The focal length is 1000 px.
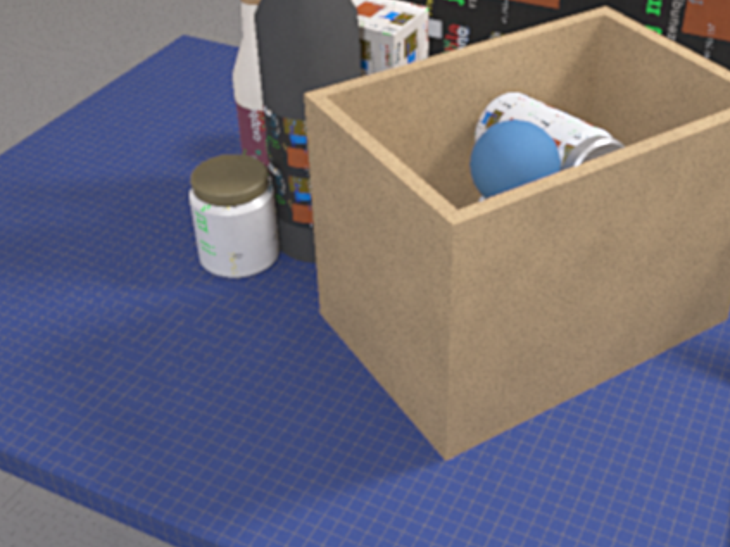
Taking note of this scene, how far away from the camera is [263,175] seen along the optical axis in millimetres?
899

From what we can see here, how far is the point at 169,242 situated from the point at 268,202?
0.439ft

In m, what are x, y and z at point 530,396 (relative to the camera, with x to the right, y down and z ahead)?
(0.128, 0.095, 0.770)

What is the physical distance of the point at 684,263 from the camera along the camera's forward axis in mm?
783

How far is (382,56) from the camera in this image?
2.897ft

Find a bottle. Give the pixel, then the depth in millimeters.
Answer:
[299, 62], 821 millimeters

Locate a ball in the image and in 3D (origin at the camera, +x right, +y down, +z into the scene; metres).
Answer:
[513,157], at (0.105, -0.082, 0.700)

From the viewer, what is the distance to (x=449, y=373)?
0.701 metres

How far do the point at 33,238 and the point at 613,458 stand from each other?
0.591 metres

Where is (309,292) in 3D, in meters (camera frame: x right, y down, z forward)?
(-0.050, 0.017, 0.918)

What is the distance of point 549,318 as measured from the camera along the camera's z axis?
2.388 ft

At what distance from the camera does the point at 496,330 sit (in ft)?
2.303

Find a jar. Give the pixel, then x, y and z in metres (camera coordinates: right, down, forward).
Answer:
[233, 216], at (-0.115, -0.050, 0.887)

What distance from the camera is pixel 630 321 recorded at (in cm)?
78.9

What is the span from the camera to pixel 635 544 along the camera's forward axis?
69.3 centimetres
